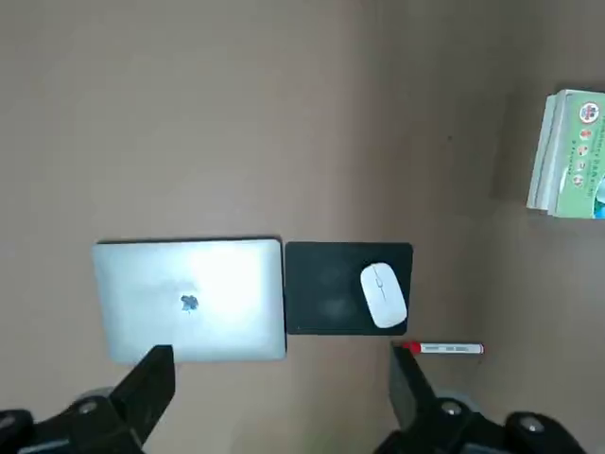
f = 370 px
What's the depth to the point at (511, 371)? -> The estimated depth of the point at (511, 371) from the camera is 64.4 cm.
What's the depth to the point at (124, 270)? -> The estimated depth of the point at (124, 270) from the camera is 59.9 cm.
What's the depth to the point at (259, 106)? -> The estimated depth of the point at (259, 106) from the camera is 55.4 cm.
What's the depth to the point at (52, 135)? -> The estimated depth of the point at (52, 135) from the camera is 56.1 cm.
What's the depth to the point at (371, 289)? -> The estimated depth of the point at (371, 289) from the camera is 58.9 cm.
What's the depth to the point at (92, 31)? -> The estimated depth of the point at (92, 31) from the camera is 53.2 cm.
